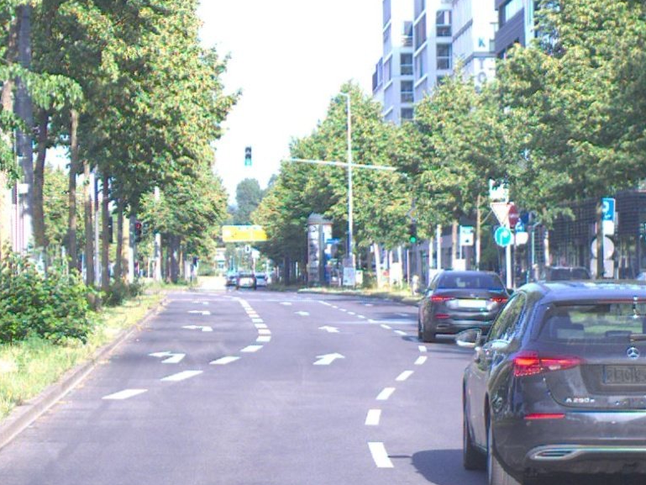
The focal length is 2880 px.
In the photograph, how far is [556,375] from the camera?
59.1ft

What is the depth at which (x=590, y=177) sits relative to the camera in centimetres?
6664

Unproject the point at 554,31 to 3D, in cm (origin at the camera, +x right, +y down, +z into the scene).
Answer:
(528, -476, 6593)

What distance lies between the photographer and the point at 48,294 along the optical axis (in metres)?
44.9

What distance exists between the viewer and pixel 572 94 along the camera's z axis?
6399 centimetres

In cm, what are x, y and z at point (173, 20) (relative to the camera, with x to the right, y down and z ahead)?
(-282, -416, 5428)

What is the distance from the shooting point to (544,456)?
18069 millimetres

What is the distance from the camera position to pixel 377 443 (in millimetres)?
24197

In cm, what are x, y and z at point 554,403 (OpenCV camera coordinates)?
(144, 99, 1787)

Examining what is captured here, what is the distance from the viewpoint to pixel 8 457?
22.0 meters

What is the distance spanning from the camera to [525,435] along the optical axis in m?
18.6

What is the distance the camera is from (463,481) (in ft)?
66.3
